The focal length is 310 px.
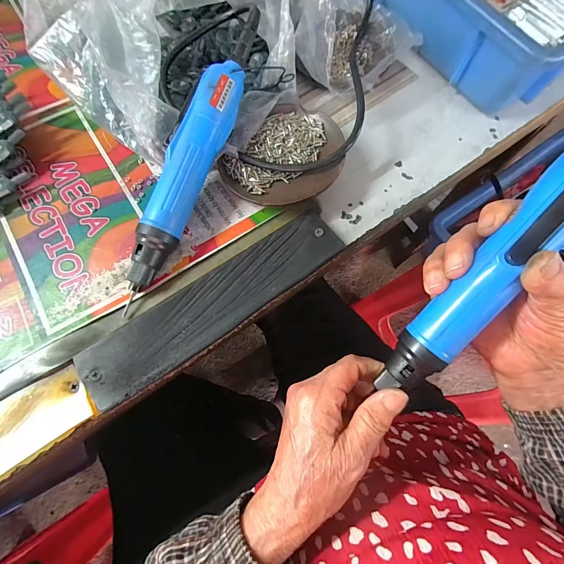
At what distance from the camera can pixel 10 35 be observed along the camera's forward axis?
0.349 metres

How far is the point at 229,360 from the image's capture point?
0.871m

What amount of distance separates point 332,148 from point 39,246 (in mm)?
274

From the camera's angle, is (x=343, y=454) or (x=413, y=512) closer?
(x=343, y=454)

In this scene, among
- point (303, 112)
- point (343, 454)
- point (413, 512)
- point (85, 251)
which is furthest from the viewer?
point (303, 112)

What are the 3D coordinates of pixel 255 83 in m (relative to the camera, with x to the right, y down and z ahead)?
(-0.026, -0.198, 0.309)

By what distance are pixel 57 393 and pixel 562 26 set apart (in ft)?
2.021

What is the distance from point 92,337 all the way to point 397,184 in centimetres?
30.3

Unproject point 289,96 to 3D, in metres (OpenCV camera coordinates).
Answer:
(0.007, -0.181, 0.301)

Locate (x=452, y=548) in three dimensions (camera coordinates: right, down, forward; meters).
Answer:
(0.099, 0.154, 0.179)

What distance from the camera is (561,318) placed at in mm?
182

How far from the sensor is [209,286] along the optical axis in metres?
0.252

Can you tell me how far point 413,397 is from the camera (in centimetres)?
42.2

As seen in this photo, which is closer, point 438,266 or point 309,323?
point 438,266

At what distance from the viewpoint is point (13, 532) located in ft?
2.449

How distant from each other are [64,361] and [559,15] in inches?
23.84

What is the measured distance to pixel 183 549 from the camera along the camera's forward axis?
199 mm

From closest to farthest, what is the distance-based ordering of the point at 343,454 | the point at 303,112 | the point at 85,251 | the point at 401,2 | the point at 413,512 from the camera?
the point at 343,454 < the point at 413,512 < the point at 85,251 < the point at 303,112 < the point at 401,2

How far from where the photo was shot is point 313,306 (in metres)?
0.444

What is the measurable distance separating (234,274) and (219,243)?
0.037 metres

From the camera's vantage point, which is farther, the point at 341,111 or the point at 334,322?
the point at 334,322

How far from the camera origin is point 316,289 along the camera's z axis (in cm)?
44.9

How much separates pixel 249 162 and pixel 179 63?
0.500 feet
